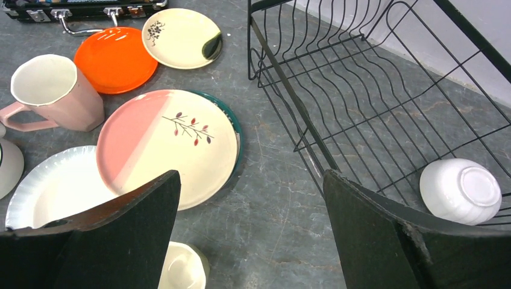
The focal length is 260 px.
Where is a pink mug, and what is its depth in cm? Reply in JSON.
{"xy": [52, 90], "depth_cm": 38.8}
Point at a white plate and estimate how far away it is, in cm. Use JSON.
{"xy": [181, 35], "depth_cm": 51.9}
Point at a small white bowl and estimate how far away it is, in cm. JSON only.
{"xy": [460, 189], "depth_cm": 37.8}
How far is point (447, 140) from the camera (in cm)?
48.9
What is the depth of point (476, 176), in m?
0.386
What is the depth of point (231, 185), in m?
0.429
